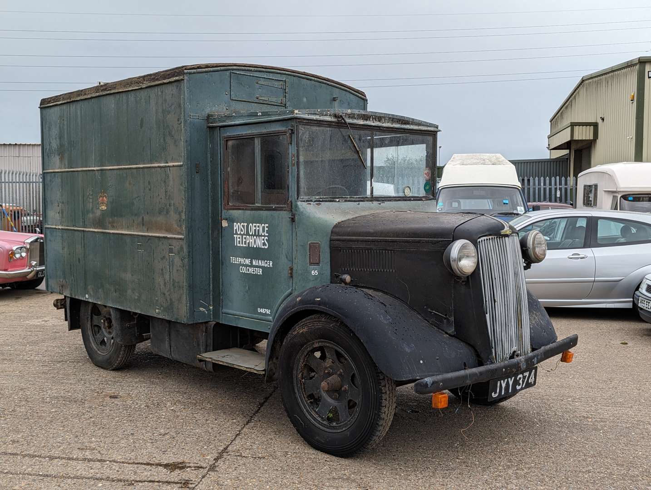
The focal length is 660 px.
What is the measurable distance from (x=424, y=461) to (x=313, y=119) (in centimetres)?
258

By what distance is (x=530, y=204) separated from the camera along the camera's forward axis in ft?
60.1

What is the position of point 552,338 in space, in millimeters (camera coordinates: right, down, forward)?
(1724, 709, 5008)

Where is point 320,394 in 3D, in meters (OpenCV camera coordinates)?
(-0.03, 1.03, 4.56)

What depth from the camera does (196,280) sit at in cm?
563

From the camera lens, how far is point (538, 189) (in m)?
24.4

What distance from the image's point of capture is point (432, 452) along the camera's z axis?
4586 mm

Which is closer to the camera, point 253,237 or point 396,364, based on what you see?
point 396,364

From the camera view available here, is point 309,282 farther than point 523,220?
No

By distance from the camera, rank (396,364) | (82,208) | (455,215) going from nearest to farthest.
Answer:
(396,364) → (455,215) → (82,208)

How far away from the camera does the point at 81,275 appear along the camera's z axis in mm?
6902

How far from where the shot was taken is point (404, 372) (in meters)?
3.98

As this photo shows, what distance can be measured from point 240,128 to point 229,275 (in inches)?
49.2

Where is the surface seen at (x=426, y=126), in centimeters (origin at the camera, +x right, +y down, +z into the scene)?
(89, -105, 583)

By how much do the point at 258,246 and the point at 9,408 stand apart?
2.54m

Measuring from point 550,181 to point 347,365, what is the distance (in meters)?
23.5

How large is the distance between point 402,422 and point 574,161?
86.0 ft

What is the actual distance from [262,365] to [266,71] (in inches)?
106

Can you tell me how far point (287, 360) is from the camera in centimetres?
470

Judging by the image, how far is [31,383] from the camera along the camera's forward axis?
6316 mm

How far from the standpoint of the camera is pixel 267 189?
17.0ft

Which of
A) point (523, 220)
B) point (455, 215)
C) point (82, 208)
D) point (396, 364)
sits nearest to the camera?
point (396, 364)

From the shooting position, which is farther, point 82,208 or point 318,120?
point 82,208
